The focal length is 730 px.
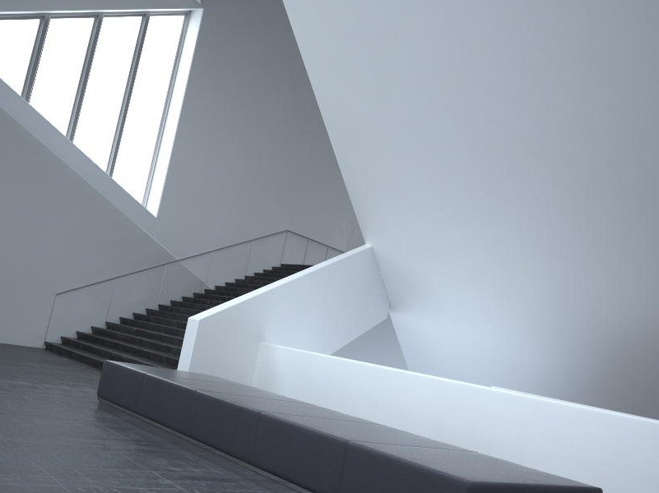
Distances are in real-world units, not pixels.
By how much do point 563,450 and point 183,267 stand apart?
13916 millimetres

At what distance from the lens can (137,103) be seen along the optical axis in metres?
19.3

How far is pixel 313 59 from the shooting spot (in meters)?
13.6

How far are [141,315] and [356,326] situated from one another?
18.3 ft

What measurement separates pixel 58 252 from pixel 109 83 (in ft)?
14.9

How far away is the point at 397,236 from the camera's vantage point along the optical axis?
50.6 feet

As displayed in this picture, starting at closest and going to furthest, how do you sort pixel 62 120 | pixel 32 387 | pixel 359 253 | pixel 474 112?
pixel 32 387 < pixel 474 112 < pixel 359 253 < pixel 62 120

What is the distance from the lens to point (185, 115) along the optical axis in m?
19.8

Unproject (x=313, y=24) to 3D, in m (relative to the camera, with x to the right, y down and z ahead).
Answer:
(-0.27, -3.87, 12.80)

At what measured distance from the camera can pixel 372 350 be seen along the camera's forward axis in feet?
78.1

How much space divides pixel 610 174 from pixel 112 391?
6667 millimetres

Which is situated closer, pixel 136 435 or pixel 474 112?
pixel 136 435

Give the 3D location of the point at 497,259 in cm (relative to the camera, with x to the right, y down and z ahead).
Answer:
(297, 23, 1278)

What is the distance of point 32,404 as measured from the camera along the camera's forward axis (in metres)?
8.03

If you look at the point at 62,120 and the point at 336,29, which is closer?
the point at 336,29

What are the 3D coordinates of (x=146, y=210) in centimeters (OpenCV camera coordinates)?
(-470, -92, 1897)

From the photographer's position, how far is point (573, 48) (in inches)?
334

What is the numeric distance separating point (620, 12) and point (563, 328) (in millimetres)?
6252

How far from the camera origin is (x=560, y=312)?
12.2 m

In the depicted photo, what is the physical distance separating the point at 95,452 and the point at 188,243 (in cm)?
1438

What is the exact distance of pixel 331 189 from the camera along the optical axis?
2519 centimetres

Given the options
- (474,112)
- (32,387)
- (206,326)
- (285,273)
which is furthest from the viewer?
(285,273)

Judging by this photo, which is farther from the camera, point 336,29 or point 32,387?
point 336,29
